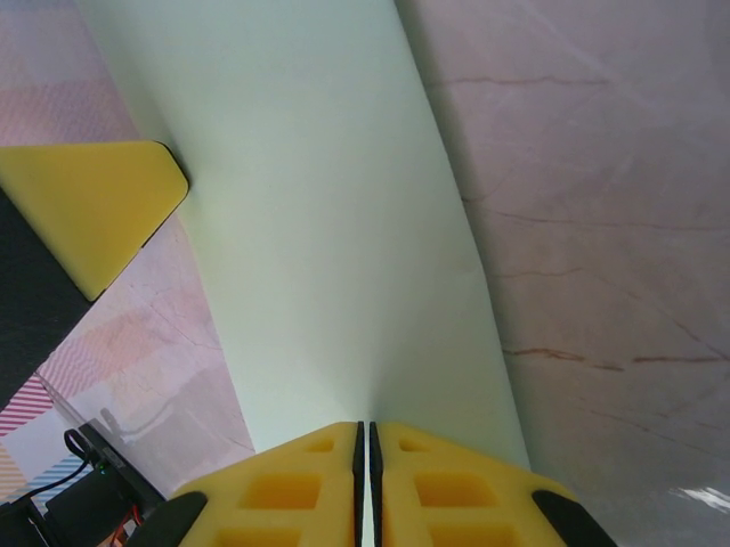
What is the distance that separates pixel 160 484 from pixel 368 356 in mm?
356

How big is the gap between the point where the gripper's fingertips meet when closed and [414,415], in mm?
12

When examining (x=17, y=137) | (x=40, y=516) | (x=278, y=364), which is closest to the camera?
(x=278, y=364)

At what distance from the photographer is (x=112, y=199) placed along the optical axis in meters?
0.100

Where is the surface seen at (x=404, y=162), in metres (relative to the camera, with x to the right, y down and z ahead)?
(0.007, -0.018, 0.071)

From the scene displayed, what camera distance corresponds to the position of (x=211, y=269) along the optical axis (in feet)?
0.433

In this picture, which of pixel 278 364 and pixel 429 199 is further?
pixel 278 364

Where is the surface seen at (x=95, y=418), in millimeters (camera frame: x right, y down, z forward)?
(-270, 147, 454)

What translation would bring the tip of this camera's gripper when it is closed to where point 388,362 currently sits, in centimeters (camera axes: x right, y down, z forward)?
(0.5, -1.7, 0.1)

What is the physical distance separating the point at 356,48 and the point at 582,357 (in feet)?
0.189

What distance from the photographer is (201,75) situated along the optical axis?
96 mm

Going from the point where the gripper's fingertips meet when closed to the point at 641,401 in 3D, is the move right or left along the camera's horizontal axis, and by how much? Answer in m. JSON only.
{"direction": "right", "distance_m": 0.039}

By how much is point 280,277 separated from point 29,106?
0.149 m

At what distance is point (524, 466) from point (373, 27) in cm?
7.9

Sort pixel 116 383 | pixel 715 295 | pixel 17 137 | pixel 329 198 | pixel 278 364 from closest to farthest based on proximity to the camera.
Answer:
pixel 715 295 < pixel 329 198 < pixel 278 364 < pixel 17 137 < pixel 116 383

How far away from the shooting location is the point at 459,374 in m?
0.082

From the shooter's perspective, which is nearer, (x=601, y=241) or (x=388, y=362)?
(x=601, y=241)

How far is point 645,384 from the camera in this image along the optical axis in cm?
6.2

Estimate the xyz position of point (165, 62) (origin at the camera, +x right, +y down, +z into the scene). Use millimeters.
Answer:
(-45, -49, 102)

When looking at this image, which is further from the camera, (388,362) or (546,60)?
(388,362)

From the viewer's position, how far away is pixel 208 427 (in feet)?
0.678

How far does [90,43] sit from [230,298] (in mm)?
80

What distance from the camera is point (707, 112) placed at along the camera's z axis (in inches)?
1.78

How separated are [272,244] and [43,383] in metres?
0.697

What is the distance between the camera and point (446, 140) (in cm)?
6.5

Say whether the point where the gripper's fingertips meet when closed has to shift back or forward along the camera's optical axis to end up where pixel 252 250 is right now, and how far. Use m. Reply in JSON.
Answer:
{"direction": "forward", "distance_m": 0.020}

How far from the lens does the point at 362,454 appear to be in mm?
83
